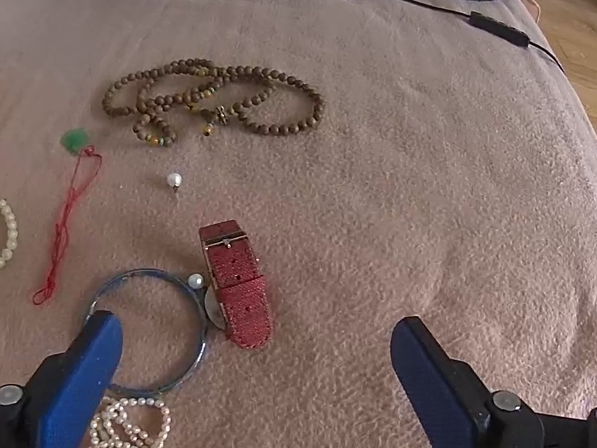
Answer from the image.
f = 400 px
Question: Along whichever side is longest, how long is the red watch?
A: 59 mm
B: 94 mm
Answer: A

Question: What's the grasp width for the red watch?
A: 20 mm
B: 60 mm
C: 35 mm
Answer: A

